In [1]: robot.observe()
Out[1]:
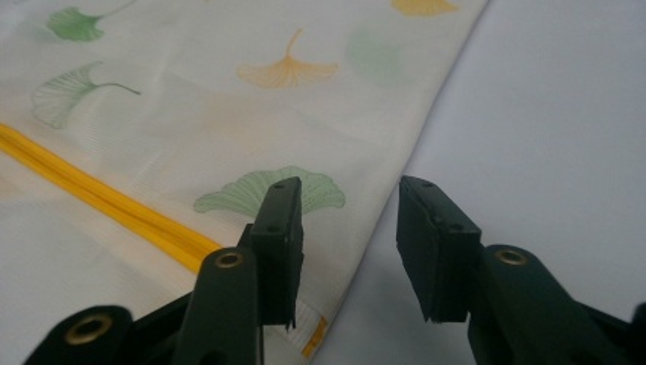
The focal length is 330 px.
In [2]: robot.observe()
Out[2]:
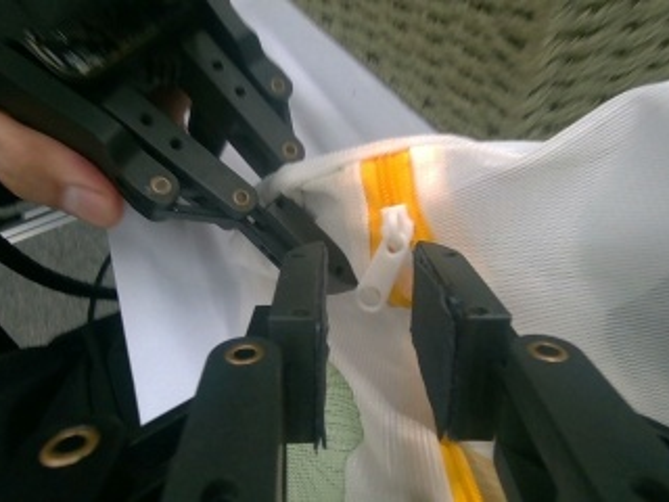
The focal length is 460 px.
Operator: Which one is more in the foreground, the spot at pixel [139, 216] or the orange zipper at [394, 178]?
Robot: The orange zipper at [394, 178]
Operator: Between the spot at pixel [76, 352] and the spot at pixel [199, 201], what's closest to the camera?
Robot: The spot at pixel [199, 201]
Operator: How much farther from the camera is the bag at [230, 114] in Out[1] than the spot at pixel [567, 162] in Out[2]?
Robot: 9.6 cm
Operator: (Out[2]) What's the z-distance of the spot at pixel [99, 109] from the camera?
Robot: 12.2 cm
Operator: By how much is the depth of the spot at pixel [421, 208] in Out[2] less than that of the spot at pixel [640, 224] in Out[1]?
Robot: 2.3 cm
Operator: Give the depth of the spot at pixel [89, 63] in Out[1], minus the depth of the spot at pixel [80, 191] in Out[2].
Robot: 10.4 cm
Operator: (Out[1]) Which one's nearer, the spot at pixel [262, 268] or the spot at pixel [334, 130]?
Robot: The spot at pixel [262, 268]
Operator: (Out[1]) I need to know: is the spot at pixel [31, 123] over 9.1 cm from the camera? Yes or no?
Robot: Yes
